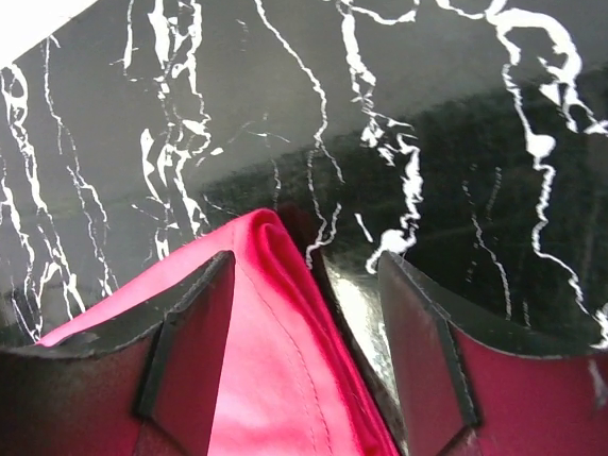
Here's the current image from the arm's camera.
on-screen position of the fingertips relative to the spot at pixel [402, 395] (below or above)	Above.
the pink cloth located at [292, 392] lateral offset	0.5 cm left.
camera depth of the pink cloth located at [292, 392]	16.7 cm.
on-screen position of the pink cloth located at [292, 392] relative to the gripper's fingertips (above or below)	Below.
